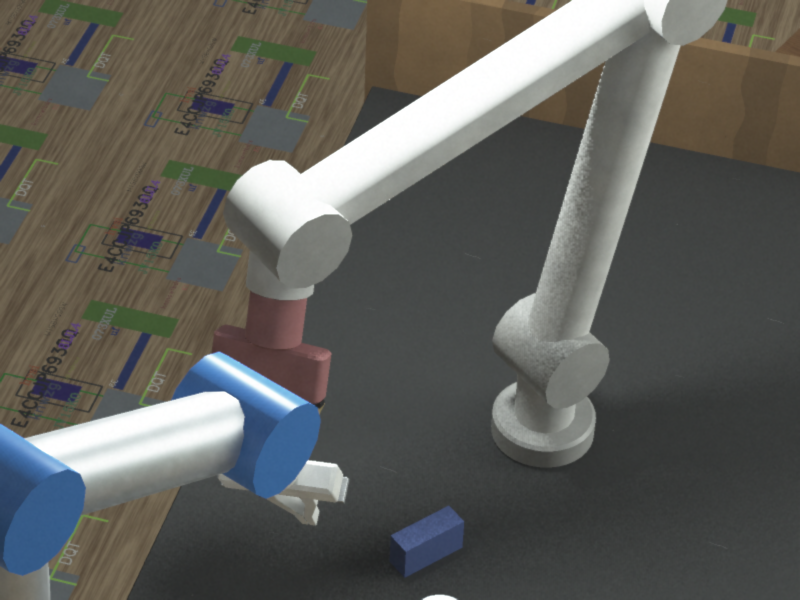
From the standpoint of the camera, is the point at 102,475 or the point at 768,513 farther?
the point at 768,513

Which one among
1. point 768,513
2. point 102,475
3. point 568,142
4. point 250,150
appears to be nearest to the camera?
point 102,475

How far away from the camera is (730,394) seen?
3.041 metres

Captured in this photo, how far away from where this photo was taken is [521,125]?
3.408m

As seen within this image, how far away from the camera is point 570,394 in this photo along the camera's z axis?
9.434 feet

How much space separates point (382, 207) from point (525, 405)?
462 millimetres

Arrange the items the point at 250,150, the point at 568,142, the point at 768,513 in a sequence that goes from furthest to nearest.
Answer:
the point at 250,150 > the point at 568,142 > the point at 768,513

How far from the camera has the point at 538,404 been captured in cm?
290.4

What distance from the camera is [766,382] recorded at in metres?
3.058

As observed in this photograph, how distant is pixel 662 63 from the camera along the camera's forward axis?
2636mm

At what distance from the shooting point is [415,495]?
2.902 metres

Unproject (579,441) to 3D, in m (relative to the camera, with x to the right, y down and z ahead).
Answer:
(0.209, 0.165, 2.929)

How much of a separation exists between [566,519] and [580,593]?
0.364ft

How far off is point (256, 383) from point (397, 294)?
39.70 inches

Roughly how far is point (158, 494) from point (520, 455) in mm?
1101

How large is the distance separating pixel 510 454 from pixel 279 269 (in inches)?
20.31

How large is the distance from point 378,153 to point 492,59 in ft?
0.504

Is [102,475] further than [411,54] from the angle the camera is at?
No

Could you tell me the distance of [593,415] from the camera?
295.9 cm

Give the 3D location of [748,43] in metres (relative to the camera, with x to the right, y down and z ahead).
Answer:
(0.666, -0.490, 4.804)

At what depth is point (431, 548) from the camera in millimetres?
2808

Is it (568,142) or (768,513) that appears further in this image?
(568,142)

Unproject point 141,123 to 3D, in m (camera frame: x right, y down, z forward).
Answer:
(-0.469, -0.320, 4.565)
